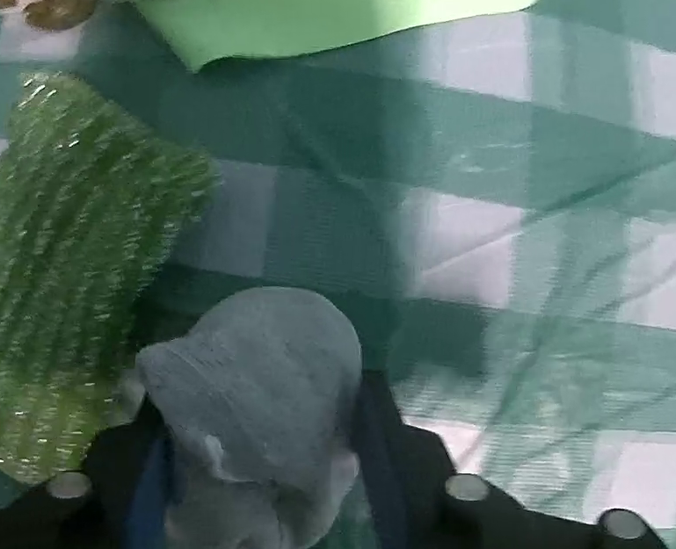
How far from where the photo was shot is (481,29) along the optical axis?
141mm

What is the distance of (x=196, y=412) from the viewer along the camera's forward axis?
0.329 feet

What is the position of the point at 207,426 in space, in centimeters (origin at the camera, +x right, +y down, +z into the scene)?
(-2.5, 3.0, 10.0)

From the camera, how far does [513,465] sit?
133mm

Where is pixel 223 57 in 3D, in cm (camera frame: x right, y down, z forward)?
(-3.2, -6.2, 14.3)

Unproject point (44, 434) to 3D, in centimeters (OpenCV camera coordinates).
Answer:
(-7.6, 4.4, 12.3)

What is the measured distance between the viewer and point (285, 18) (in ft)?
0.462

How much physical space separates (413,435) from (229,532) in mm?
44

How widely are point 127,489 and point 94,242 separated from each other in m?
0.071

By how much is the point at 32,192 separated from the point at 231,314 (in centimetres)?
6.8

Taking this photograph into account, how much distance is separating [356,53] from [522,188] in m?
0.058

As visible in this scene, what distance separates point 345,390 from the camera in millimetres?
113

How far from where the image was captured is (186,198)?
0.127m

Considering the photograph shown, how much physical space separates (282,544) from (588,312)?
0.316 feet

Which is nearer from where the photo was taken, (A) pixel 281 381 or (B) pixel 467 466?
(A) pixel 281 381

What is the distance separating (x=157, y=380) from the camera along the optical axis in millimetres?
100

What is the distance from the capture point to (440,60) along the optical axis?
5.54 inches

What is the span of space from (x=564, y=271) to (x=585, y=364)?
0.026m

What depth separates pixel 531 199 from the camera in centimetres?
13.8

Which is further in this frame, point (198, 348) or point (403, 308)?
point (403, 308)
